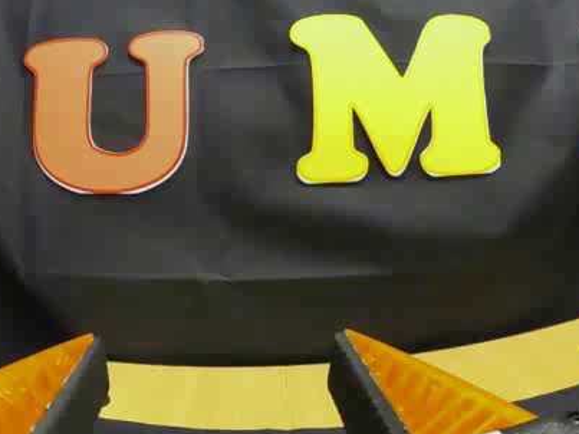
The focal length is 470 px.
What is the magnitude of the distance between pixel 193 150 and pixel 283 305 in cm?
28.9

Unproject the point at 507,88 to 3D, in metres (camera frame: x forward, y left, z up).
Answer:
(0.660, -0.361, 0.221)

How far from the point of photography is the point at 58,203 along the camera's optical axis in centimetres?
60.8

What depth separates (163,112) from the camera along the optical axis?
1.988ft

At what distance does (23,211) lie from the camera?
0.60 m

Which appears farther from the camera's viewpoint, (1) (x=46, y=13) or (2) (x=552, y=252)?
(2) (x=552, y=252)

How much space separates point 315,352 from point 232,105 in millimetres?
441

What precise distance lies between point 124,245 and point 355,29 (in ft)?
1.60

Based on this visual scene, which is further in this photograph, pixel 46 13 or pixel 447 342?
pixel 447 342

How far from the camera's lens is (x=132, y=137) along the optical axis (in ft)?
2.00

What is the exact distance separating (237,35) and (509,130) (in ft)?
1.50

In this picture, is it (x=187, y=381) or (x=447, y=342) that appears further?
(x=447, y=342)

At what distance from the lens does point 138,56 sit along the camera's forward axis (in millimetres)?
590

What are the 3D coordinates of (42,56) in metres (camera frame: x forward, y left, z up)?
(0.570, 0.364, 0.264)

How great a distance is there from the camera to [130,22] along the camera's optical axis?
1.911ft

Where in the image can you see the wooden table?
[562, 348]

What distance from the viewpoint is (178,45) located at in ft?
1.95

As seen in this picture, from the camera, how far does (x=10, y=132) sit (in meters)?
0.59
